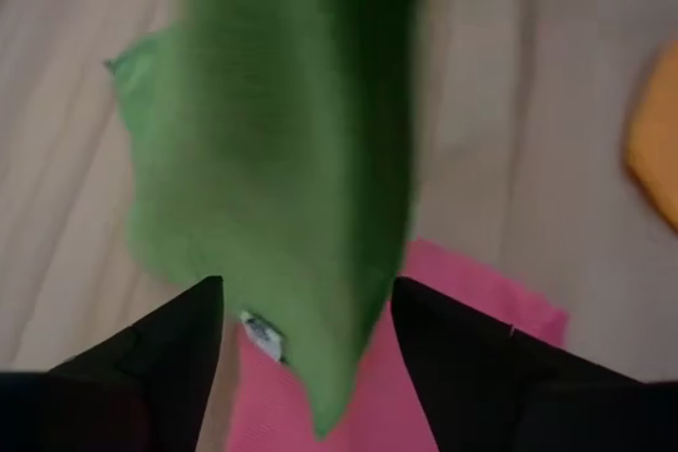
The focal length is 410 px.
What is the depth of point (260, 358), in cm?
21.7
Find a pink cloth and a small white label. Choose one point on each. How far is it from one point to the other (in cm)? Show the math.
Pink cloth: pixel (383, 426), depth ~ 20.0 cm
Small white label: pixel (260, 333), depth ~ 21.5 cm
Difference in the image plane ~ 7.5 cm
Depth difference = 21.5 - 20.0 = 1.5 cm
Straight-line distance = sqrt(difference in the image plane**2 + depth difference**2) = sqrt(7.5**2 + 1.5**2) = 7.6 cm
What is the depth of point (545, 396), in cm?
5.6
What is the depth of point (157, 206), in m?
0.236
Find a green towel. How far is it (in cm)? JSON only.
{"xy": [264, 92], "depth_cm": 20.5}
